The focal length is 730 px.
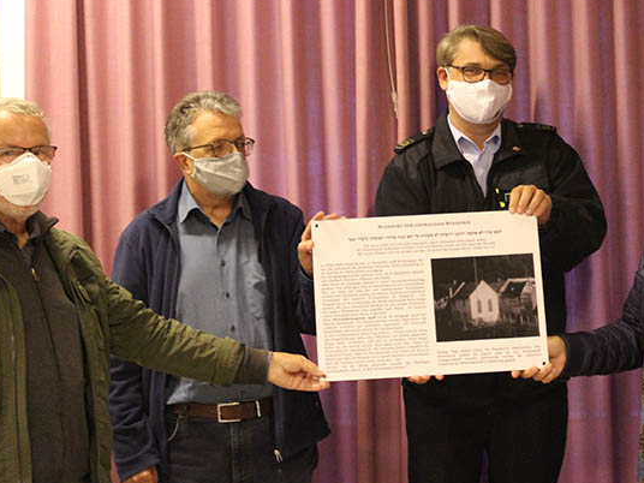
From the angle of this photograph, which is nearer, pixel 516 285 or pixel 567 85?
pixel 516 285

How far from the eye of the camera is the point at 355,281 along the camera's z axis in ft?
7.72

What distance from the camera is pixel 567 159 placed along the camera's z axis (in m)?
2.65

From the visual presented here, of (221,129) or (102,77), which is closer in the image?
(221,129)

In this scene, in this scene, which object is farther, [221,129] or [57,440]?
[221,129]

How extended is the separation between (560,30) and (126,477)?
241 centimetres

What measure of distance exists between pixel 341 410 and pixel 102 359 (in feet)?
3.80

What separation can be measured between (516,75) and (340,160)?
32.4 inches

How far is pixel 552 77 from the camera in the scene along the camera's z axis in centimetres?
297

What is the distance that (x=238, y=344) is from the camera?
2451mm

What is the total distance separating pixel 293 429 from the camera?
253 cm

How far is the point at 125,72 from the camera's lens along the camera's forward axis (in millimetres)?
3136

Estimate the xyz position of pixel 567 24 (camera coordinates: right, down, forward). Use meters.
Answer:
(1.03, -0.91, 3.02)

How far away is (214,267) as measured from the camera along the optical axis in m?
2.60

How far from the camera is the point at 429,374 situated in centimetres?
233

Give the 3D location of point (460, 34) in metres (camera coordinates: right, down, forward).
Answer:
(0.50, -0.75, 2.63)

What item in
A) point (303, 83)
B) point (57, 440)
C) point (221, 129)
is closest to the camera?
point (57, 440)

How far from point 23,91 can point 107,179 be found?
56 cm

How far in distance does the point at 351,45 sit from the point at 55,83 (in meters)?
1.26

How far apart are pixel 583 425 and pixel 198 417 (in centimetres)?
156

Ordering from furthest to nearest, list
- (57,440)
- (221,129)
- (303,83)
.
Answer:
1. (303,83)
2. (221,129)
3. (57,440)

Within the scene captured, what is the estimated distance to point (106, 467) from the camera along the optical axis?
2162 mm

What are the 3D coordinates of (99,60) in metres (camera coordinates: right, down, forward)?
(-0.95, -0.77, 3.18)
